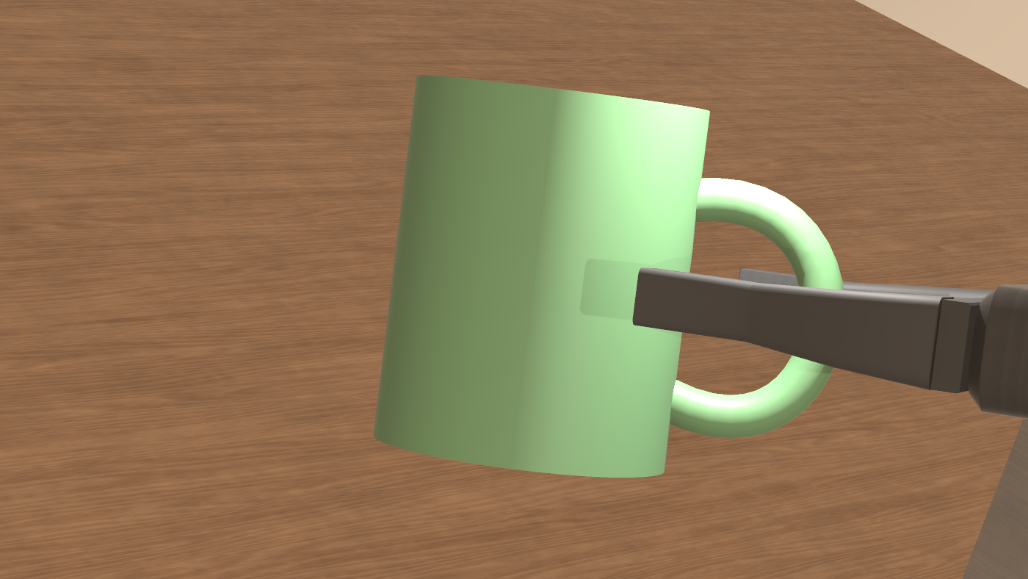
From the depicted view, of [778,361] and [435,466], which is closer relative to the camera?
[435,466]

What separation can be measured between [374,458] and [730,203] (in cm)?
231.9

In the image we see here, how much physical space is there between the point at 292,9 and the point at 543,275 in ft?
12.748

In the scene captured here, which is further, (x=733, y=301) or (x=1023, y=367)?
(x=733, y=301)

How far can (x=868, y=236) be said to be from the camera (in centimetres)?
411.5

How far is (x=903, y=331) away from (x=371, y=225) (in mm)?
3066

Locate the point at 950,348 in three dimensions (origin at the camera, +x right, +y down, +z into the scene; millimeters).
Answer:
(84, 11, 499)

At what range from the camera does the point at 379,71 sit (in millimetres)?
4210

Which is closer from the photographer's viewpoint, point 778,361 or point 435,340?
point 435,340

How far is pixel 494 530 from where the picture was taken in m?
2.805

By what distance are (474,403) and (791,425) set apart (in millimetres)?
2770

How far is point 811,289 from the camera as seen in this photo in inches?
20.39

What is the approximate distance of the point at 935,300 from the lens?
0.501 m

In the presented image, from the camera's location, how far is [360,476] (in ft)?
9.310

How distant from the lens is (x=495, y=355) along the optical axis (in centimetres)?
56.5

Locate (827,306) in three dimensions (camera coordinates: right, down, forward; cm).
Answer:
(6.2, 0.3, 51.1)

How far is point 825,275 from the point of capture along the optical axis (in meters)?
0.589
